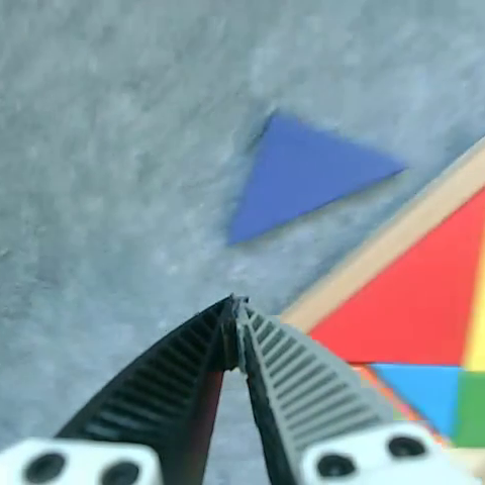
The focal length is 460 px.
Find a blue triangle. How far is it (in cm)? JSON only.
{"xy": [299, 172], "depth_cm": 15.6}
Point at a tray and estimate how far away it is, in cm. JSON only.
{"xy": [415, 216], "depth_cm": 15.0}
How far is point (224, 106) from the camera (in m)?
0.151
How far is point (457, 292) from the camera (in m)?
0.157
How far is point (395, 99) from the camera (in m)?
0.147
